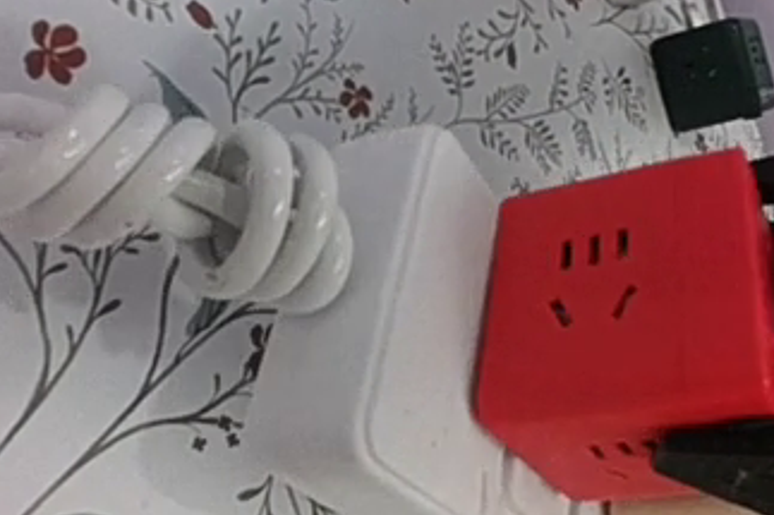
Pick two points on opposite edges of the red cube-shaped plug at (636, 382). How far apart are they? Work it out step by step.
Actual size ≈ 7.2 cm
Edges: (596, 179), (659, 496)
Size in pixels = sqrt((659 - 596)^2 + (496 - 179)^2) = 323 px
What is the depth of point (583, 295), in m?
0.16
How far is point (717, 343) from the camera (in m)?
0.14
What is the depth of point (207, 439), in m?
0.19
